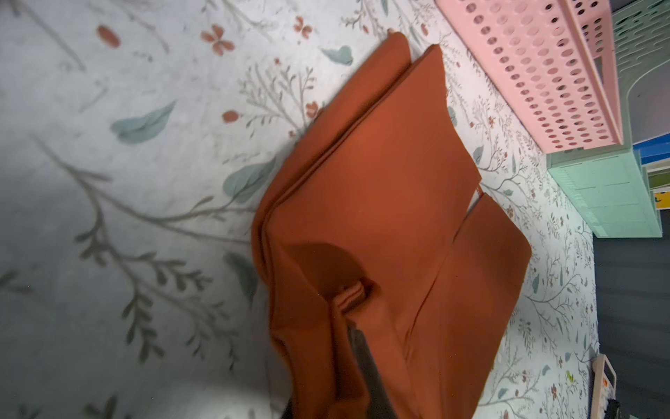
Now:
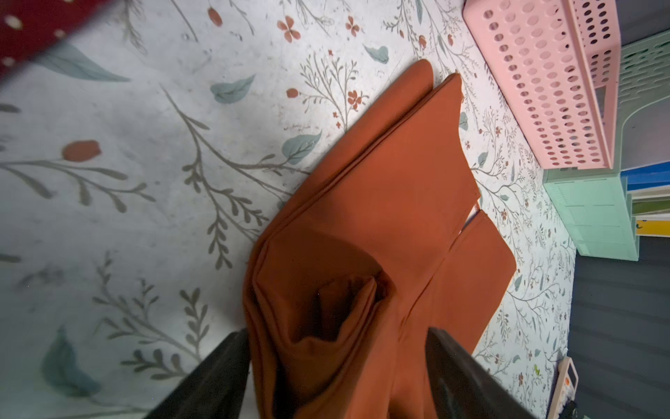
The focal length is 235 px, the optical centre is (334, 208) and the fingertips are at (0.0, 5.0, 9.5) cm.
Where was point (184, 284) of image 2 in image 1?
[91, 395]
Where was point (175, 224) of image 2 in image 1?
[69, 317]
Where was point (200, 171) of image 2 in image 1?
[104, 238]
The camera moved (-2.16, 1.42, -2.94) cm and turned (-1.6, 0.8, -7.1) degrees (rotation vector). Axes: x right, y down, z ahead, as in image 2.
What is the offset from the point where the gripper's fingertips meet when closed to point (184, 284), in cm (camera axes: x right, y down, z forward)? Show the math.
Same point in image 1: (91, 395)
Lens distortion: small
Corrected for the turn = (91, 395) rotated by (1.6, -0.8, 7.1) degrees = (68, 356)
Disparity in x = 68 - 184 = -116 px
Pixels from centre = 68 - 334 = -266 px
Depth = (focal length * move right - pixels from centre * move ahead) / disparity = (235 * (-2.16) - (-266) * (-2.94)) / (-116) = (-507.6 - 782.04) / (-116) = -1289.64 / (-116) = 11.1 cm
Right of the camera: about -7.1 cm
Down from the camera: about 3.4 cm
From the fingertips = (right, down, depth) - fingertips = (-7.1, 3.4, 11.1) - (0.0, 5.0, 9.5) = (-7.1, -1.6, 1.6) cm
Between the fingers? no
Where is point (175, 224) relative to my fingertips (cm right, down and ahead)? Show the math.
Same point in image 1: (69, 317)
Lens distortion: small
Corrected for the turn = (69, 317) rotated by (1.6, -0.8, 7.1) degrees = (53, 277)
Disparity in x = 53 - 175 = -122 px
Pixels from centre = 53 - 334 = -281 px
Depth = (focal length * move right - pixels from centre * move ahead) / disparity = (235 * (-2.16) - (-281) * (-2.94)) / (-122) = (-507.6 - 826.14) / (-122) = -1333.74 / (-122) = 10.9 cm
Right of the camera = (x - centre x) * depth / focal length = (175 - 334) * 10.9 / 235 = -7.4 cm
Down from the camera = (y - centre y) * depth / focal length = (224 - 208) * 10.9 / 235 = 0.7 cm
From the fingertips = (right, down, depth) - fingertips = (-7.4, 0.7, 10.9) - (0.0, 5.0, 9.5) = (-7.4, -4.3, 1.4) cm
Between the fingers? no
